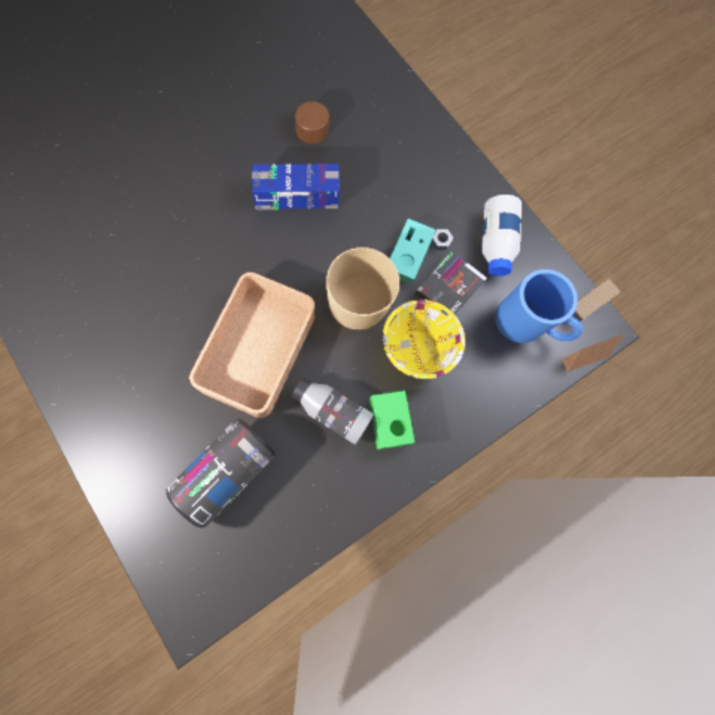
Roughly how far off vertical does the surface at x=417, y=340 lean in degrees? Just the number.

88

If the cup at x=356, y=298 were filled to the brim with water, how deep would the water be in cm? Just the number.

7.0

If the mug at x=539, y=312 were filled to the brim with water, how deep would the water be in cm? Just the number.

8.4

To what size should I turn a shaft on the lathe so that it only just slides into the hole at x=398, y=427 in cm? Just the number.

2.1

